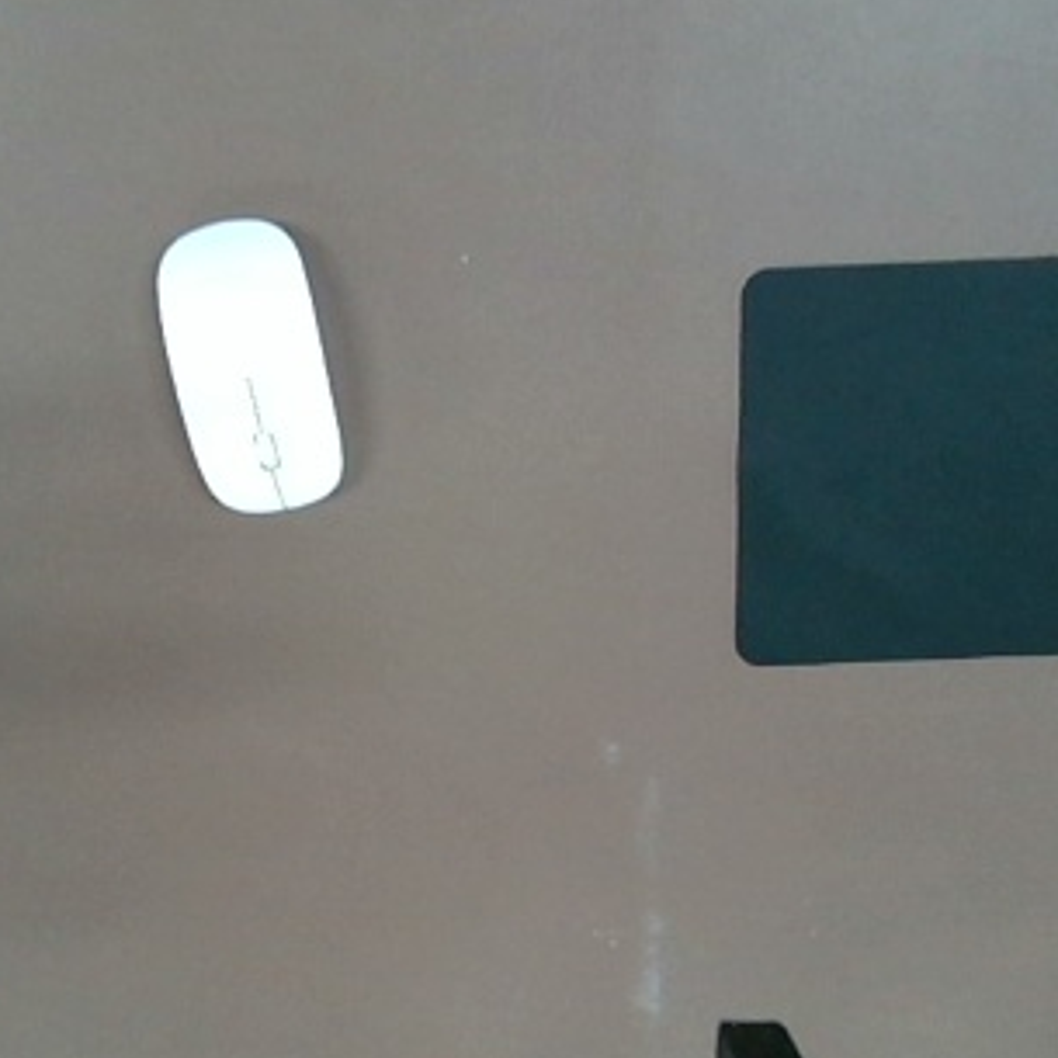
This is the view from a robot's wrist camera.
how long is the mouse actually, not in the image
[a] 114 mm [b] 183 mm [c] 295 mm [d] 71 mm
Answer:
a
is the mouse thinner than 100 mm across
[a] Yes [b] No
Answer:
a
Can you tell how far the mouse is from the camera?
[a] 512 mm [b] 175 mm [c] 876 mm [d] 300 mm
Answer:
a
